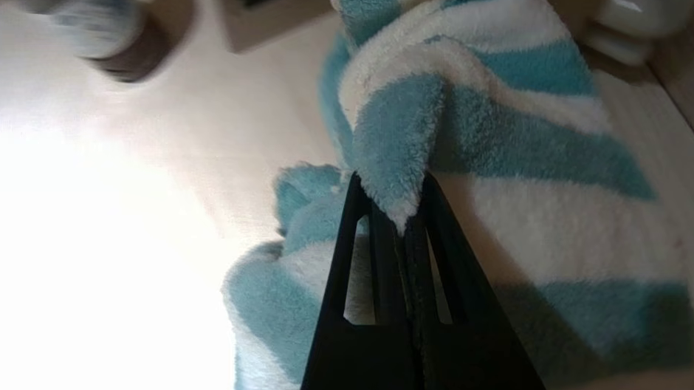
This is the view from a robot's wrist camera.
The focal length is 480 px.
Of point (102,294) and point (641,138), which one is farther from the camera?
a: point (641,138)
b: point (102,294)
b
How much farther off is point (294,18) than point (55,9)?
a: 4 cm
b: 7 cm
b
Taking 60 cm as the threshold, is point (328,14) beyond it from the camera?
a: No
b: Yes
a
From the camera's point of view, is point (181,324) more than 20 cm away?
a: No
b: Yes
b
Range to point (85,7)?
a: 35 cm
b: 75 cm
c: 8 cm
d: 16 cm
a
